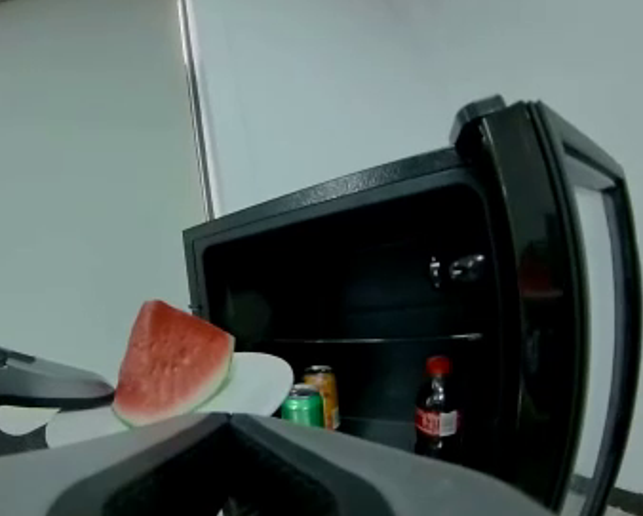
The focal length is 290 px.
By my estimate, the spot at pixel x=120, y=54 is 82.2 centimeters from the camera.
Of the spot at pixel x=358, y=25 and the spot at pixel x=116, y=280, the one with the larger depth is the spot at pixel x=358, y=25.
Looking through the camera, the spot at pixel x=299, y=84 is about 93.1 centimeters away.
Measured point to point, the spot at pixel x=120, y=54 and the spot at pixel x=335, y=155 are 95.1 centimeters apart.
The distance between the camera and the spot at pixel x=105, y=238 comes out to 75.3 centimeters.
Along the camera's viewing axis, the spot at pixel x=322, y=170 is 92.1 centimeters out.
